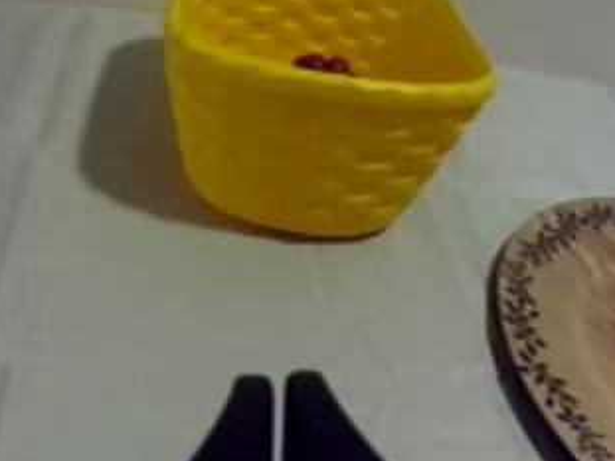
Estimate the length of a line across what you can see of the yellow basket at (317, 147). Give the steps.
Physical size ≈ 17.0 cm
Edges: (166, 54), (465, 123)
Apparent size = √((465 - 166)² + (123 - 54)²) = 307 px
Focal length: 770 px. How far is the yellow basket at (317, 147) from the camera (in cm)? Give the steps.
Distance = focal length · physical size / apparent size = 770 · 17.0 / 307 = 42.6 cm
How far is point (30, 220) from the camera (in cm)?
42.6
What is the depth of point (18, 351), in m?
0.35
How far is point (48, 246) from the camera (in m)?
0.41
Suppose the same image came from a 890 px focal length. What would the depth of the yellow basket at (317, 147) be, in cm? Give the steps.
Distance = focal length · physical size / apparent size = 890 · 17.0 / 307 = 49.3 cm
